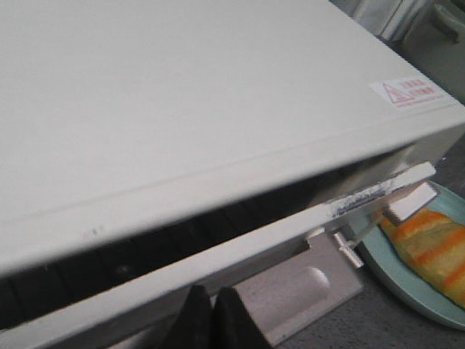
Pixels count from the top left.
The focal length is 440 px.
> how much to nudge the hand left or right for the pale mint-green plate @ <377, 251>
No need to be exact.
Just about 6 inches to the right.
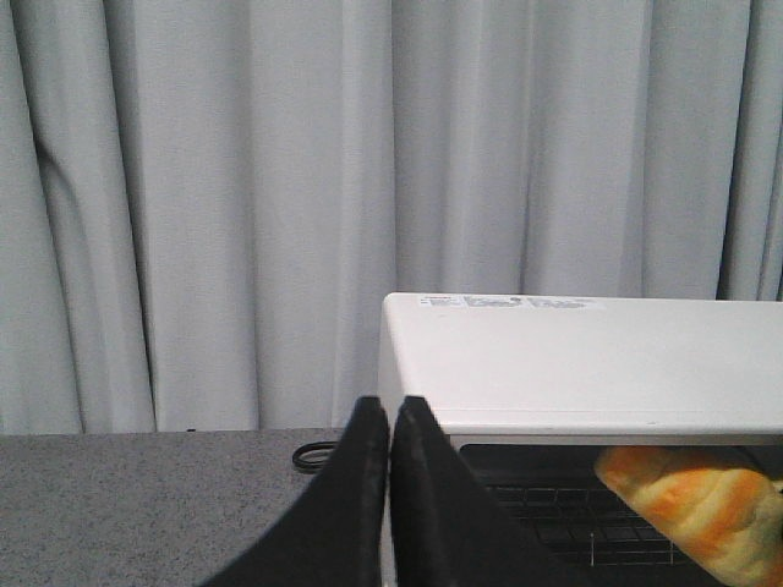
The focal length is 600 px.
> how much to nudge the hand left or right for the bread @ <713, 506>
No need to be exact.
Just about 7 inches to the right.
